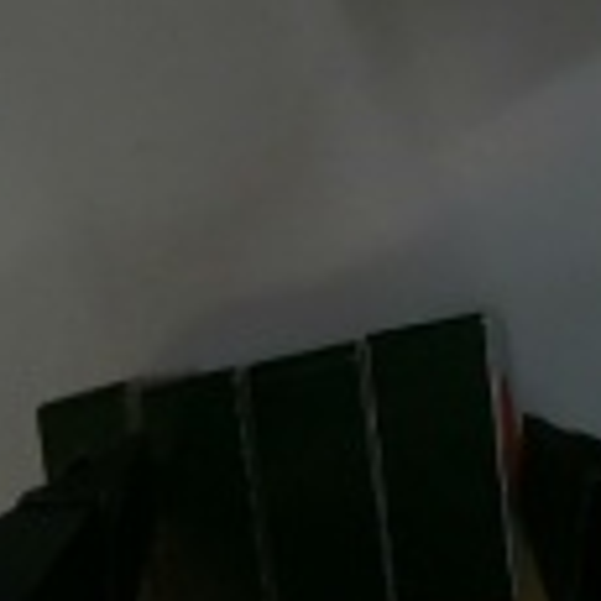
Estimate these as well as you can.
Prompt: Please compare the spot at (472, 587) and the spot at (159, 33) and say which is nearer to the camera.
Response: The spot at (472, 587)

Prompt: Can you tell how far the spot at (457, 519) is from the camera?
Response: 0.140 metres

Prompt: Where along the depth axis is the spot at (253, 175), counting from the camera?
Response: 0.181 metres

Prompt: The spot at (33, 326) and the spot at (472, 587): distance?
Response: 0.115 metres

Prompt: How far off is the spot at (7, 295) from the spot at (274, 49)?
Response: 0.079 metres

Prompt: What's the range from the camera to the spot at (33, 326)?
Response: 0.197 metres

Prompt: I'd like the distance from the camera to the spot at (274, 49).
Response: 0.180 metres

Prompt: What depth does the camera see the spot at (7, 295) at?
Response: 0.199 metres

